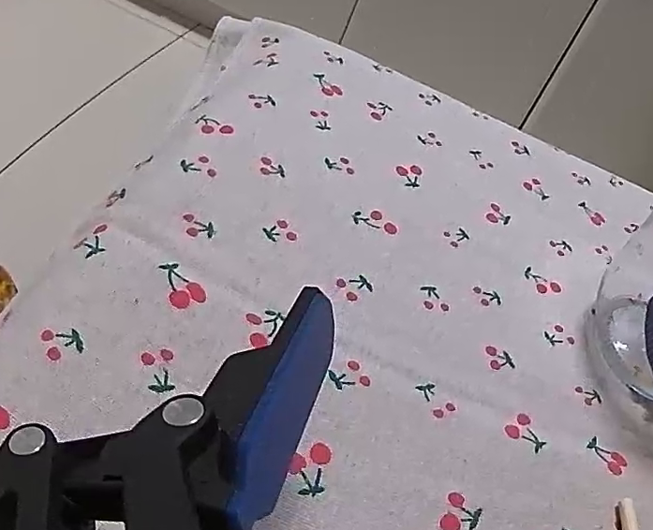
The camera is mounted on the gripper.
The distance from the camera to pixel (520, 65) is 92 cm.
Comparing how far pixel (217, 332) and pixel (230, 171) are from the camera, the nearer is pixel (217, 332).
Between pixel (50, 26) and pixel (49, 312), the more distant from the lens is pixel (50, 26).
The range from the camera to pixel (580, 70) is 88 cm.
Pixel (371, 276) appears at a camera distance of 22 cm.
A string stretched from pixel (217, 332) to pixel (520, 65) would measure 90 cm.
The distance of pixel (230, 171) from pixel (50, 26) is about 96 cm.
